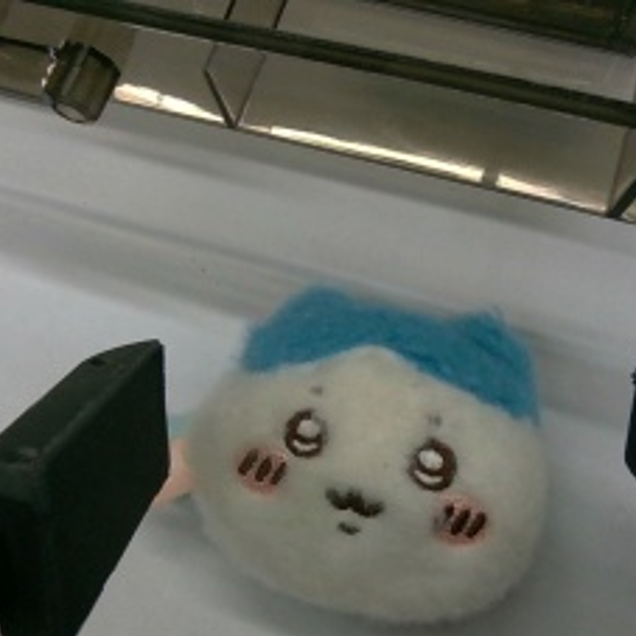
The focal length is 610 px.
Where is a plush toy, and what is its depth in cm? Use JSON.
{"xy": [382, 463], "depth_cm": 9.3}
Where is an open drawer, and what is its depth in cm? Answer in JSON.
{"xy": [340, 85], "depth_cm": 9.2}
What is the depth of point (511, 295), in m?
0.137
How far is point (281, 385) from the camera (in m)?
0.101
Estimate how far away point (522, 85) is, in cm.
8.1
